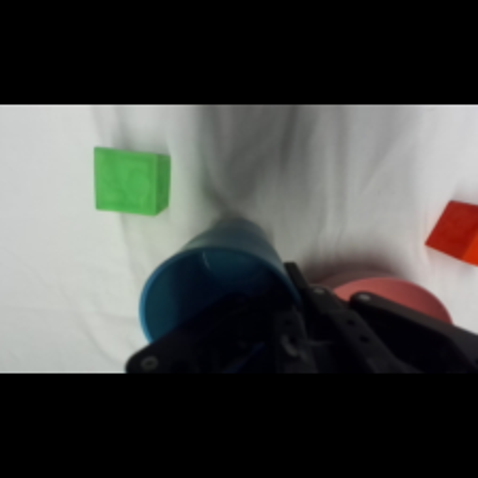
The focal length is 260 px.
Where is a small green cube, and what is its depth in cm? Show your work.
Location: (126, 182)
Edge pixels: (127, 212), (133, 153)
Apparent span = √((133 − 127)² + (212 − 153)²) = 59 px
Physical span ≈ 5.4 cm
Depth = focal length × physical span ÷ apparent span = 260 × 5.4 ÷ 59 = 23.8 cm
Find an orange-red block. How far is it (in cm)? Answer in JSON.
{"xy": [455, 235], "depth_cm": 26.9}
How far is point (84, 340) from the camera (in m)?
0.338
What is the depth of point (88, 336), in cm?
33.6
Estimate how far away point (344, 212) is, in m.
0.294
